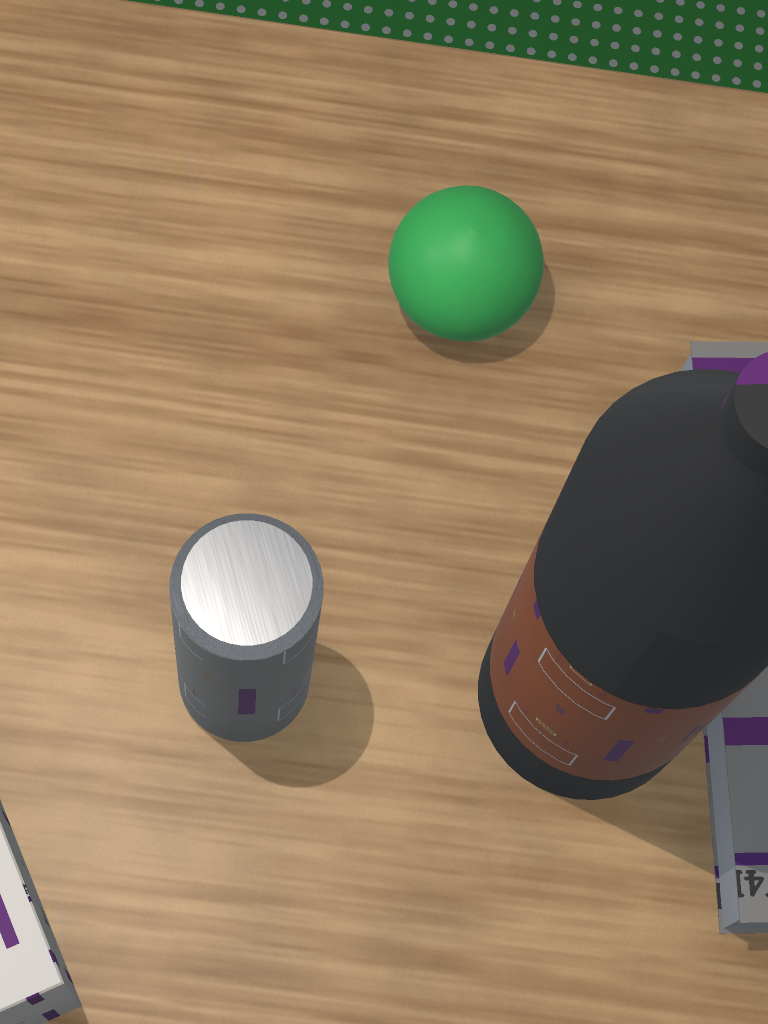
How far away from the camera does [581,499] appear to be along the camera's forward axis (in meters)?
0.56

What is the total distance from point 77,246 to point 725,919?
15.60 inches

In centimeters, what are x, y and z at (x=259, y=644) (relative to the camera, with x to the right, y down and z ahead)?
(-4.2, 4.5, 64.8)

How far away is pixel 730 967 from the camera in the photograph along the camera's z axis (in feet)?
2.48

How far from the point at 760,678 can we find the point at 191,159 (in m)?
0.34

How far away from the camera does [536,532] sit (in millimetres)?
812

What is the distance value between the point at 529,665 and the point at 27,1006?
212 millimetres

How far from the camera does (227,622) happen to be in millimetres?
649

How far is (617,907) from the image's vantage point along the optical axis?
76.1 centimetres

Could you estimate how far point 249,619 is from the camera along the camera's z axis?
0.65m

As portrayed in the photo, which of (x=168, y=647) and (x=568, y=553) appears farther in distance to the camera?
(x=168, y=647)

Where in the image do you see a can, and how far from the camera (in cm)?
(245,624), 65.0 cm

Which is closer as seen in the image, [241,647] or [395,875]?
[241,647]

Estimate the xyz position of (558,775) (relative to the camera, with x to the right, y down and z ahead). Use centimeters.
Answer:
(6.8, 10.3, 74.6)

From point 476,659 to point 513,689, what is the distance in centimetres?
8.3

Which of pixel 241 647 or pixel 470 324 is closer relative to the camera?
pixel 241 647

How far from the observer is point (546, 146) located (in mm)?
875

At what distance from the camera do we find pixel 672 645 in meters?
0.56
